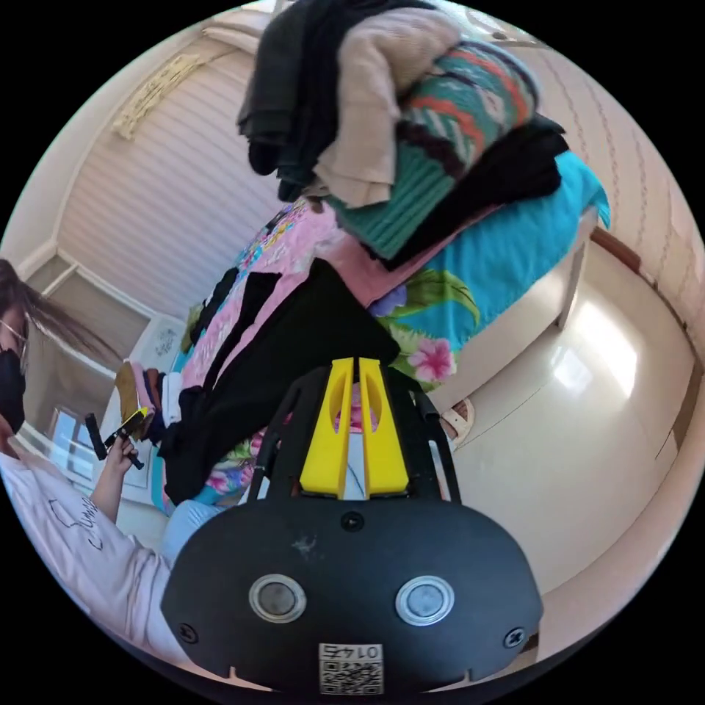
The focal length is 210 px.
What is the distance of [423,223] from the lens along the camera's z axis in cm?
20.4

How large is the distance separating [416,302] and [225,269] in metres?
2.334

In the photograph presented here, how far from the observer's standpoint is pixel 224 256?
172.2cm

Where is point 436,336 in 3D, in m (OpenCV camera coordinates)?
(0.100, -0.030, 0.242)

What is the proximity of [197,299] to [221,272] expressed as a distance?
45.2 centimetres

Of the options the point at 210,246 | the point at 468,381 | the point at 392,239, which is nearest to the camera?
the point at 392,239

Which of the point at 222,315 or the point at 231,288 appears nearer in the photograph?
the point at 222,315

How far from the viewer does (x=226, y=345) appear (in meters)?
0.523

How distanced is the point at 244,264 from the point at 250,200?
0.923 metres

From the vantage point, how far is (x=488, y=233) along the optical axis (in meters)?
0.199

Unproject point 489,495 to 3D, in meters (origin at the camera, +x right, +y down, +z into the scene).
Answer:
(0.435, 0.433, 0.499)

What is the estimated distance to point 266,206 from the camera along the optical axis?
4.997 feet

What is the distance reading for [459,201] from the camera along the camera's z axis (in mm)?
185

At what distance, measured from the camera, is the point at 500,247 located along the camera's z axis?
0.198m

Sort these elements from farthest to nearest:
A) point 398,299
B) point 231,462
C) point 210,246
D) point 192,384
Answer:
1. point 210,246
2. point 192,384
3. point 231,462
4. point 398,299

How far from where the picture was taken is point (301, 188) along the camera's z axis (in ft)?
0.644

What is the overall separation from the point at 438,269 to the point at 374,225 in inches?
4.03

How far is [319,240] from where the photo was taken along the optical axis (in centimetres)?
44.4

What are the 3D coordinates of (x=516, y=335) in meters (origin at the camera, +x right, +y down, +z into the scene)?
(0.460, -0.072, 0.480)

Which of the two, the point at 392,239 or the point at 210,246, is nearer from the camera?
the point at 392,239

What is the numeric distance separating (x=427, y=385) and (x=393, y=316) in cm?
10.9

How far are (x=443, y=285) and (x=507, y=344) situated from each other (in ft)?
1.391

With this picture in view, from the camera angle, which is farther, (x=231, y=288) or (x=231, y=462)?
(x=231, y=288)
